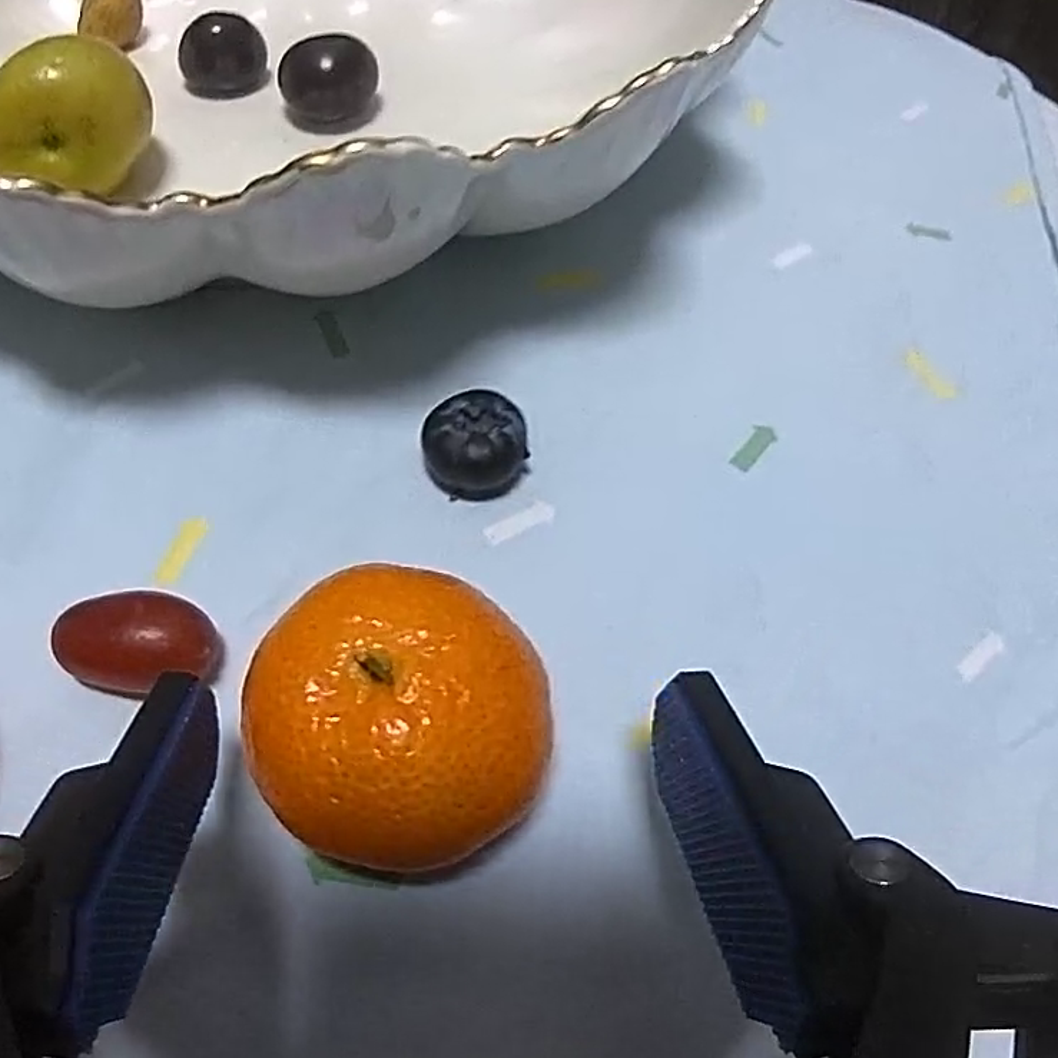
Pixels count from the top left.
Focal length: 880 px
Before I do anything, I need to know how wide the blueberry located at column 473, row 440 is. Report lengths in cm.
2.0 cm.
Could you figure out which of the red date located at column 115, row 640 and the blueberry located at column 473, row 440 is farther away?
The blueberry.
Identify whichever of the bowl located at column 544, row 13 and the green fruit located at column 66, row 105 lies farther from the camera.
The bowl.
